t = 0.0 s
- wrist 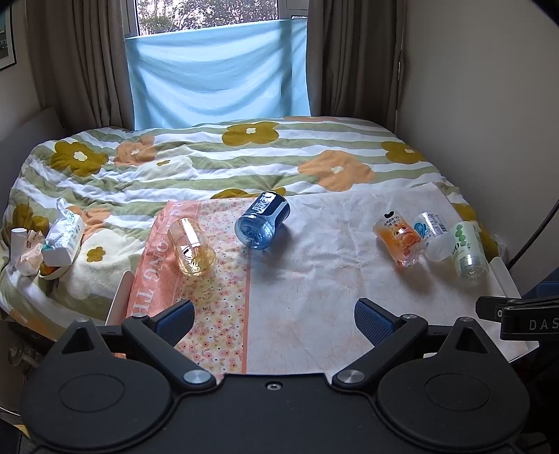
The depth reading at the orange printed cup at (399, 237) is 369 mm.
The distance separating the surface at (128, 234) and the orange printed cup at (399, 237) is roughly 750 mm.
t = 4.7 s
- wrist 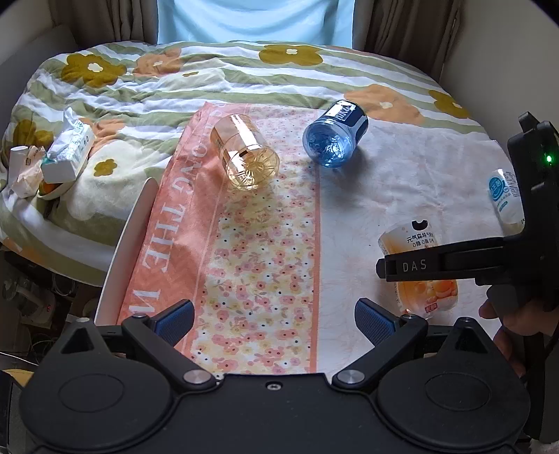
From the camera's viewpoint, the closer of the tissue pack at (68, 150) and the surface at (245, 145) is the surface at (245, 145).
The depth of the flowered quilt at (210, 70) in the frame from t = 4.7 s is 792 mm.
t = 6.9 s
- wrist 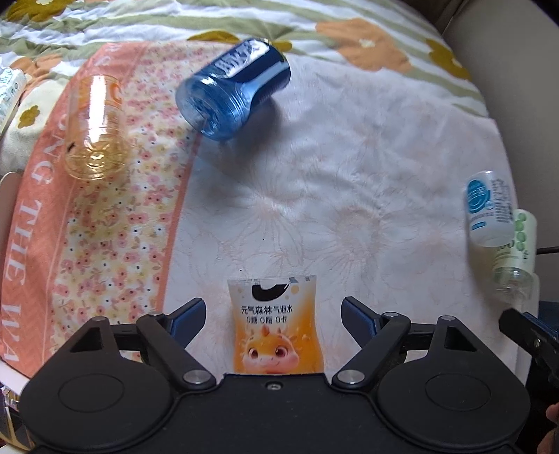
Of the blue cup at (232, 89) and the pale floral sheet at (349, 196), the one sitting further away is the pale floral sheet.
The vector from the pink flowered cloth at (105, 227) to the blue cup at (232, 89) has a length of 149 mm.
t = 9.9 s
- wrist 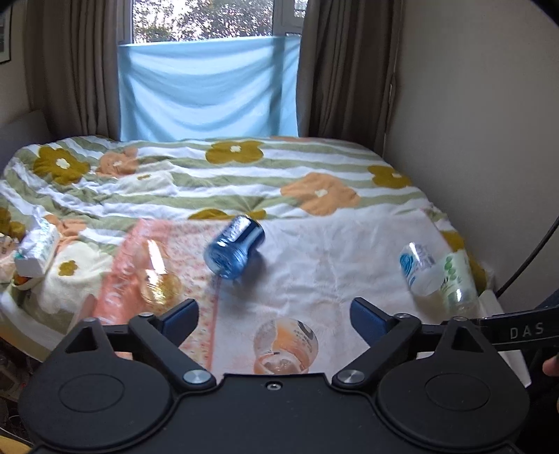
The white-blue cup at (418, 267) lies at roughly 352 mm from the camera.
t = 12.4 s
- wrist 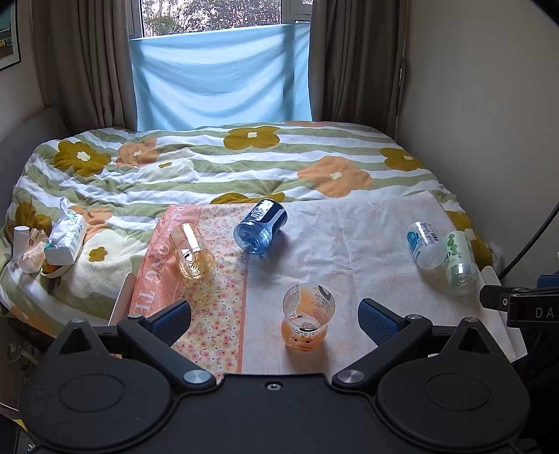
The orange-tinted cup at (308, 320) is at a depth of 277 mm.
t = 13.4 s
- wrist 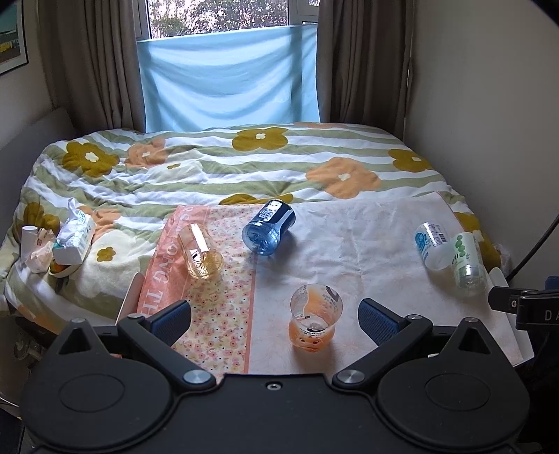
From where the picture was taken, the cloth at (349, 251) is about 445 mm away.
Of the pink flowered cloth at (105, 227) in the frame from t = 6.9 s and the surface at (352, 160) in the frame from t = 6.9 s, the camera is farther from the surface at (352, 160) in the frame from t = 6.9 s.
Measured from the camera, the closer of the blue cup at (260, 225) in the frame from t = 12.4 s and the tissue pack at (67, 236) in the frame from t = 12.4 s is the blue cup.
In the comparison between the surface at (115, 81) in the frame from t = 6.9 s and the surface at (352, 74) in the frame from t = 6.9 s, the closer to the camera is the surface at (115, 81) in the frame from t = 6.9 s.
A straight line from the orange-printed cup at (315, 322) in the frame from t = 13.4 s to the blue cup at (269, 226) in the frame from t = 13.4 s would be 187 mm long.
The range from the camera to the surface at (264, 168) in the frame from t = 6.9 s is 215 mm.
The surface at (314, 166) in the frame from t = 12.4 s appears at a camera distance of 993 mm.
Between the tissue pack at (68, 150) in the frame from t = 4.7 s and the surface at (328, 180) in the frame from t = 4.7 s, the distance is 598 mm.
